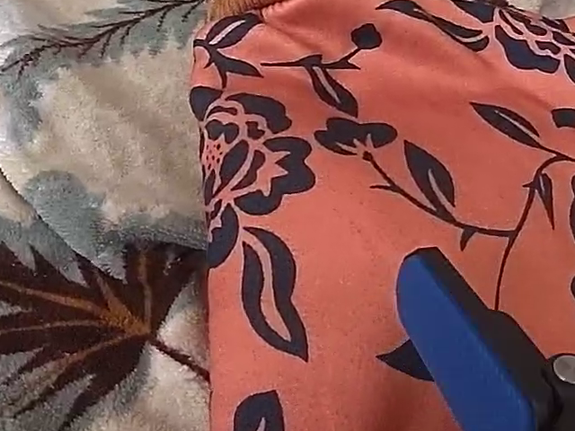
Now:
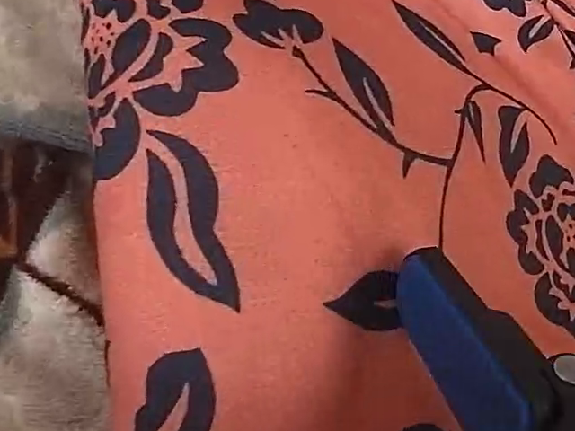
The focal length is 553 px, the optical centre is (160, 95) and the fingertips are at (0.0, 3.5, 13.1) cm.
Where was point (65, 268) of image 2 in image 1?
[187, 343]
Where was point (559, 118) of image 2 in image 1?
out of view
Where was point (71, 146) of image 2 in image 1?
[194, 246]
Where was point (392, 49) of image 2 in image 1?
[461, 141]
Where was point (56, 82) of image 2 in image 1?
[184, 193]
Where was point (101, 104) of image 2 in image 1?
[212, 209]
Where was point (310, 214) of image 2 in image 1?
[369, 284]
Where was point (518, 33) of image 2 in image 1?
out of view
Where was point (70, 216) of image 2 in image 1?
[193, 302]
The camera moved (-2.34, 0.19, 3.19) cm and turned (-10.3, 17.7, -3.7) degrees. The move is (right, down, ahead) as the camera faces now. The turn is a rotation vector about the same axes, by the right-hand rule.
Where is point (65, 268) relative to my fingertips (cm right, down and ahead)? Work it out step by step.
In image 1: (187, 343)
Lens distortion: too large to triangulate
Depth by eye ≈ 14.6 cm
Right of the camera ≈ -2.6 cm
Down from the camera ≈ 4.8 cm
Offset = (right, down, depth) - fingertips = (-2.6, 4.8, 14.6) - (0.0, 3.5, 13.1) = (-2.6, 1.3, 1.5) cm
If I closed now, would that point be between the fingertips? maybe
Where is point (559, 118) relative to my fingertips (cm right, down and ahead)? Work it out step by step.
In image 1: out of view, so can't triangulate
Depth by eye ≈ 15.9 cm
Right of the camera ≈ 14.1 cm
Down from the camera ≈ 0.8 cm
Offset = (right, down, depth) - fingertips = (14.1, 0.8, 15.9) - (0.0, 3.5, 13.1) = (14.1, -2.7, 2.8) cm
If I closed now, would that point be between the fingertips? no
